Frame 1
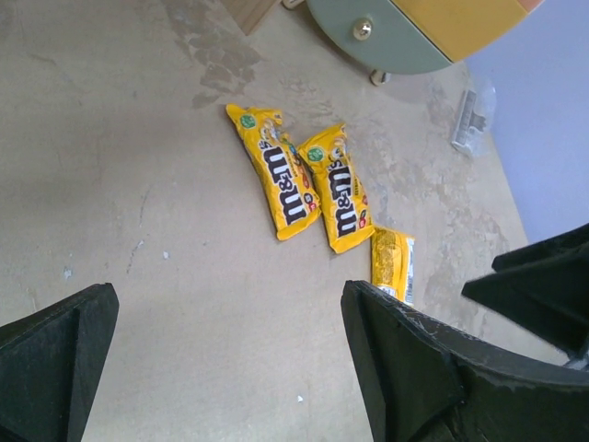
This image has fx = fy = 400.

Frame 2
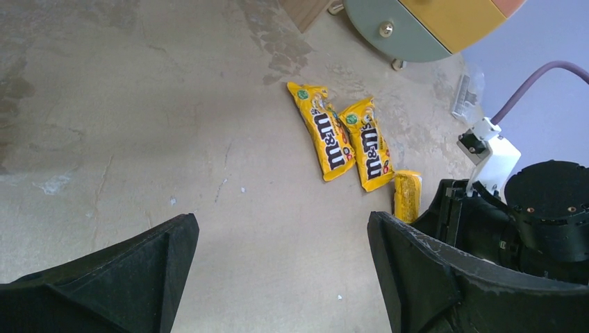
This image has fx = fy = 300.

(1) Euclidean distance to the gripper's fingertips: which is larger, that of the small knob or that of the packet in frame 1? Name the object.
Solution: the small knob
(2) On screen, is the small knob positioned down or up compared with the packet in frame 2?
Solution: up
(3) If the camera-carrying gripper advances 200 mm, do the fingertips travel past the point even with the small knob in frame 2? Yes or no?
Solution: no
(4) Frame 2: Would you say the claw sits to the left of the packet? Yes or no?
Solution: yes
